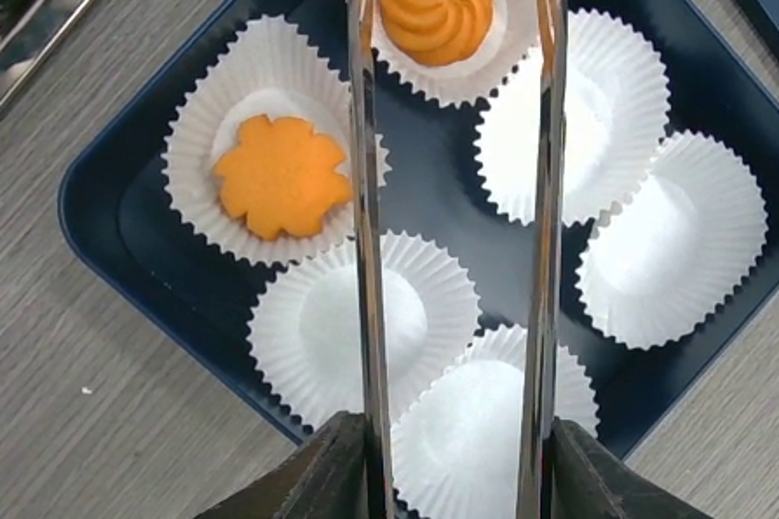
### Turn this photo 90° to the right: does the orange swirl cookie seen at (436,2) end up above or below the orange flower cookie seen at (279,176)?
below

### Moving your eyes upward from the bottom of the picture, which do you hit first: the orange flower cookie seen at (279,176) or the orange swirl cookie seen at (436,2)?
the orange flower cookie

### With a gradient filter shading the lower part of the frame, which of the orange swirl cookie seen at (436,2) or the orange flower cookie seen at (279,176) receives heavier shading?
the orange flower cookie

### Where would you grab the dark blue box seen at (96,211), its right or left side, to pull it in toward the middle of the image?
right

